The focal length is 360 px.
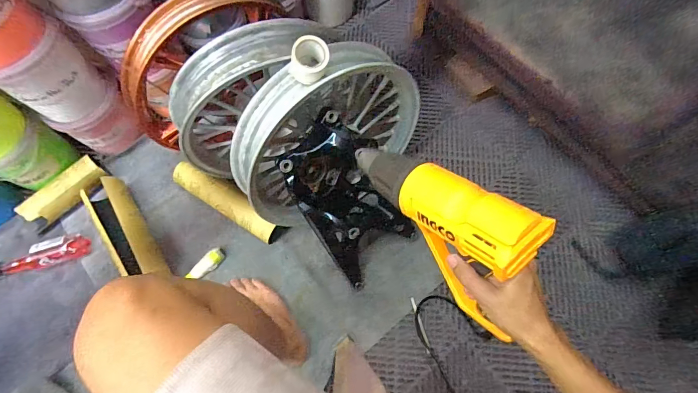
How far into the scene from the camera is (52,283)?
2.649ft

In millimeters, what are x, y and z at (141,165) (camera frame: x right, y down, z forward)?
(-504, -76, 886)

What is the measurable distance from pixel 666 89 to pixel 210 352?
763 mm

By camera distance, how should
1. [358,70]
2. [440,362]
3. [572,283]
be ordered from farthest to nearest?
[572,283] > [440,362] > [358,70]

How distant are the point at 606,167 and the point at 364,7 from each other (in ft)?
2.47

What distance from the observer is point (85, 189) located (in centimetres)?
82.3

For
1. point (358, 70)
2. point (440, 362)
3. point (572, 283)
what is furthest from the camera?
point (572, 283)

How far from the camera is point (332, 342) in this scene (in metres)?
0.75

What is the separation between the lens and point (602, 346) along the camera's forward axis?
79.7 cm

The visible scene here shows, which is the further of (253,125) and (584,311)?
(584,311)

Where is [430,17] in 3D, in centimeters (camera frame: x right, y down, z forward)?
(20.3, -44.5, 90.8)

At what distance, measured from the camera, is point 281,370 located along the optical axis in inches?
14.68

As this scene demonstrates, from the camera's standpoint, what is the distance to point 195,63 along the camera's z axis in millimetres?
587

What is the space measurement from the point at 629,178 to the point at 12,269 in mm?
1308

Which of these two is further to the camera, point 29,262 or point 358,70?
point 29,262

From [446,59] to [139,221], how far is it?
828 mm

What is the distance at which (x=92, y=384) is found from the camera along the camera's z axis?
0.33 m

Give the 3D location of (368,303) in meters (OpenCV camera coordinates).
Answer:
(0.043, 0.232, 0.790)

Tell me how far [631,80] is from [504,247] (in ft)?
1.75

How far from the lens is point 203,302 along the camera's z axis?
16.55 inches

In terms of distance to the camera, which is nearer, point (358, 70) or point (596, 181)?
point (358, 70)

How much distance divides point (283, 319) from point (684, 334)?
816 mm

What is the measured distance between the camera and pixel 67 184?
818 millimetres
